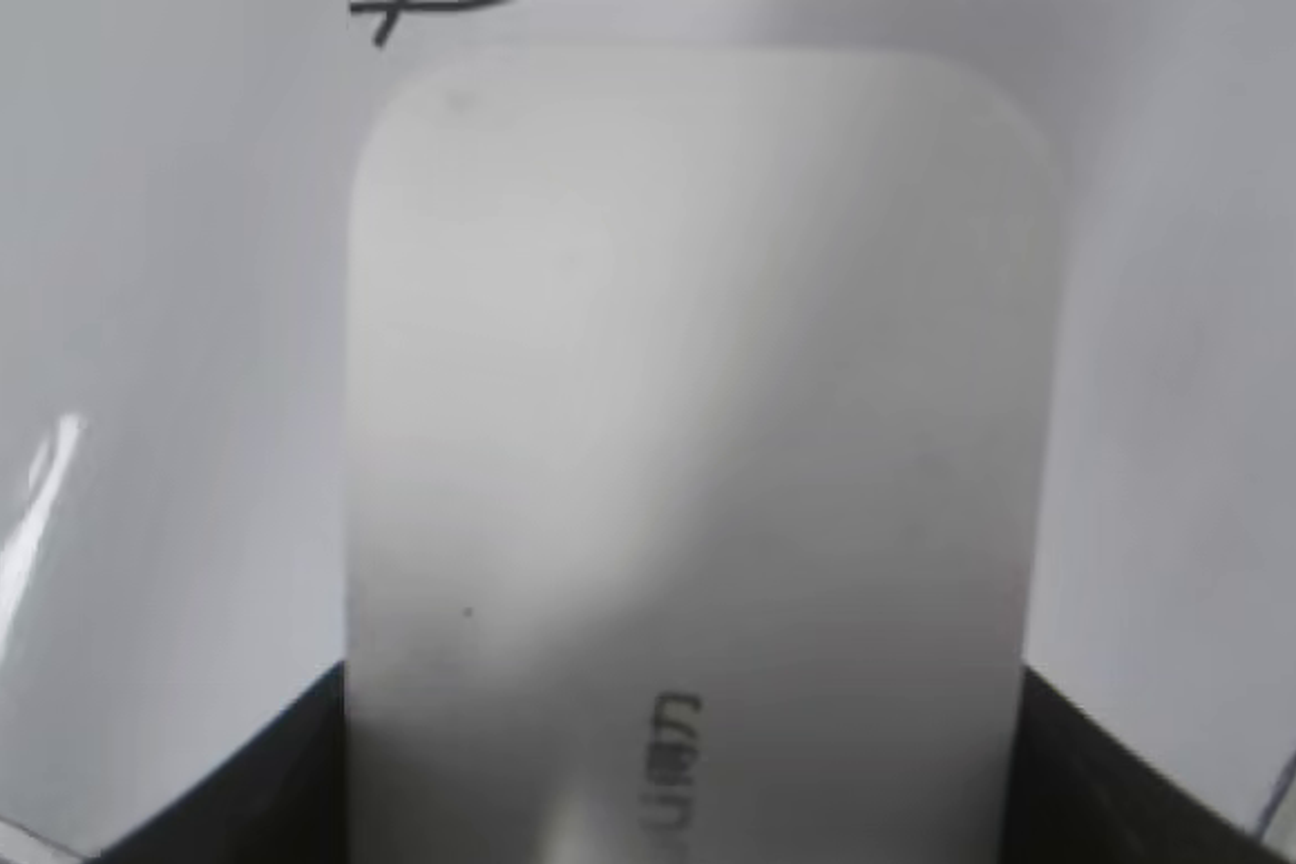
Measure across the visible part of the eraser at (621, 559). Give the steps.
Real size ≈ 6.0 cm
Opposite edges: (349, 559), (1031, 559)
Size in the image = 1031 − 349 = 682 px
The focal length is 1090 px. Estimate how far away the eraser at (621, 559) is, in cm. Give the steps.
Depth = focal length × real size ÷ size in the image = 1090 × 6.0 ÷ 682 = 9.6 cm
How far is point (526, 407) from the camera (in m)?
0.09
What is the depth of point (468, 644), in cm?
9.7
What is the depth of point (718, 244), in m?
0.09
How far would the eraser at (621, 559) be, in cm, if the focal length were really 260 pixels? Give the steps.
Depth = focal length × real size ÷ size in the image = 260 × 6.0 ÷ 682 = 2.3 cm
